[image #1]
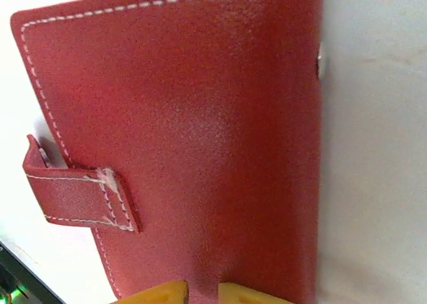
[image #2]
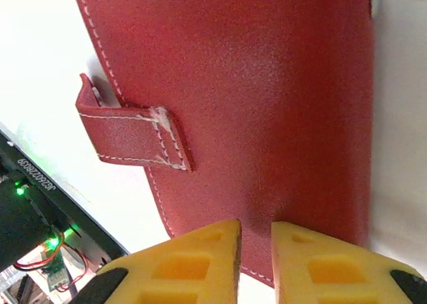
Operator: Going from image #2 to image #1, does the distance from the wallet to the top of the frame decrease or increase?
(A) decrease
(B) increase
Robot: B
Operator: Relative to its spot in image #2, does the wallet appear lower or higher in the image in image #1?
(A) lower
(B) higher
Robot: A
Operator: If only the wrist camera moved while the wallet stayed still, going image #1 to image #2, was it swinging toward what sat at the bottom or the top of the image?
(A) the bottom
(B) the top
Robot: A
